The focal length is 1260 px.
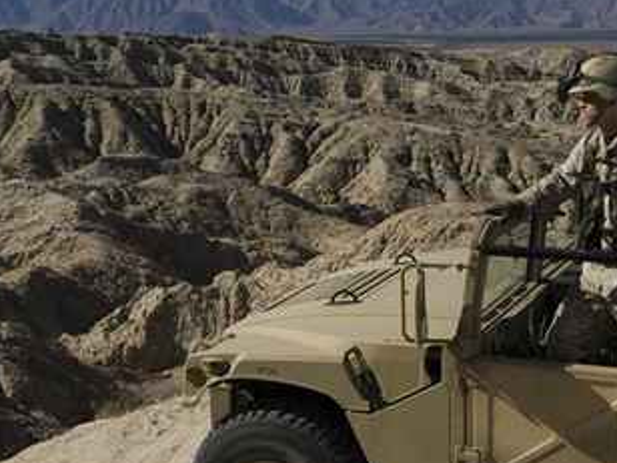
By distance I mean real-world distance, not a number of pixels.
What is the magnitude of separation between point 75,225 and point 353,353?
89.0 ft

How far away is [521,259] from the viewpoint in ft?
19.9

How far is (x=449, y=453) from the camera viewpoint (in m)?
5.61

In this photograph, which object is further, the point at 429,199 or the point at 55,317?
the point at 429,199

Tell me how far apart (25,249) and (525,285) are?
2687 cm

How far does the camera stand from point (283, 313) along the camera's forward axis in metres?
6.39

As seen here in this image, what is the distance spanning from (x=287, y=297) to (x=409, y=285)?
2.44ft

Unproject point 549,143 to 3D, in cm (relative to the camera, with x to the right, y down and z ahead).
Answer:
(992, -362, 5203)

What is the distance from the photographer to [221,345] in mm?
6112

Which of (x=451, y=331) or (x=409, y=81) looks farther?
(x=409, y=81)

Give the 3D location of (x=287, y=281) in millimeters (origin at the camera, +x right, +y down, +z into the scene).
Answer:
(-378, 900, 22642)

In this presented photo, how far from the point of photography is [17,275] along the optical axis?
27.3 meters

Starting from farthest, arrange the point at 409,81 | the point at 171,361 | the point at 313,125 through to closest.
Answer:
the point at 409,81, the point at 313,125, the point at 171,361

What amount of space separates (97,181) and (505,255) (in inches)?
1415

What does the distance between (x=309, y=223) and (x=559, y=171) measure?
33.4 metres

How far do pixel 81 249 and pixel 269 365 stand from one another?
24.9 metres

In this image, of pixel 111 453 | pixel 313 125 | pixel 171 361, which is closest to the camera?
pixel 111 453

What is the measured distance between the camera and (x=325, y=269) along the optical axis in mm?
22090

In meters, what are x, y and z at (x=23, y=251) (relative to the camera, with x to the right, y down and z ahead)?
(-7.20, 0.51, 31.73)

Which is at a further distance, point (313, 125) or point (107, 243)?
point (313, 125)

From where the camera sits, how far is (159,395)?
66.4 feet

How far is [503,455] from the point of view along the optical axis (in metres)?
5.53

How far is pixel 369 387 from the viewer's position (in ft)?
18.7
